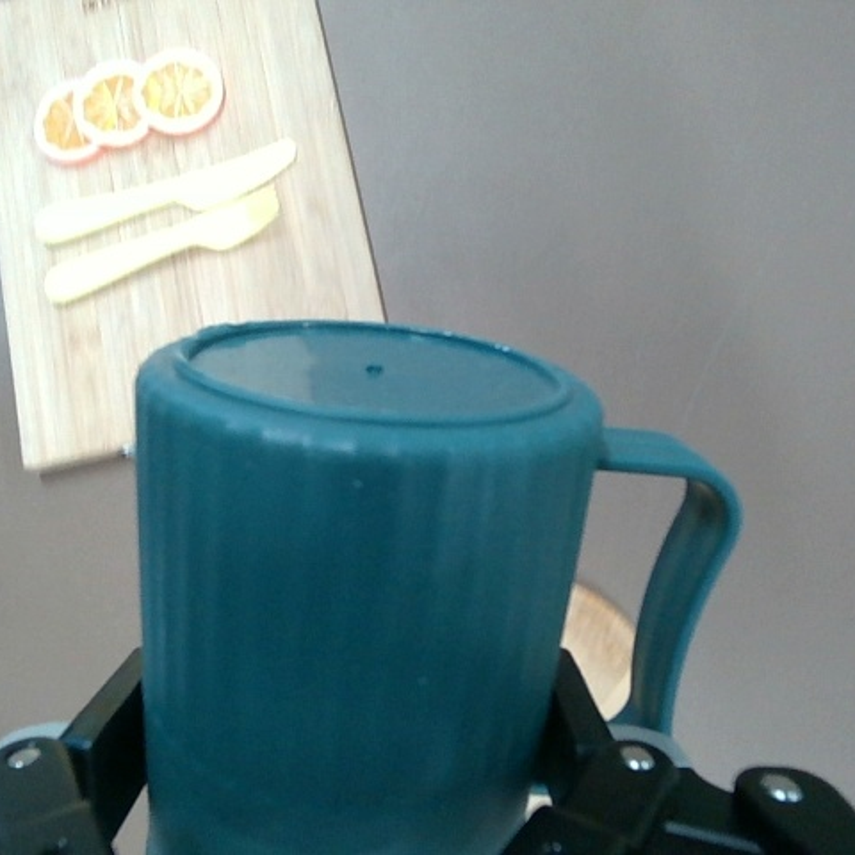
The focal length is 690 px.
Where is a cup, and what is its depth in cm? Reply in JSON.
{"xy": [366, 490], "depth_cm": 9.1}
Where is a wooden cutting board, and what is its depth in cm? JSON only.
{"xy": [307, 268], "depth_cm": 42.6}
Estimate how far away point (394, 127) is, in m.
0.448
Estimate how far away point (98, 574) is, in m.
0.433
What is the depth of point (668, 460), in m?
0.123
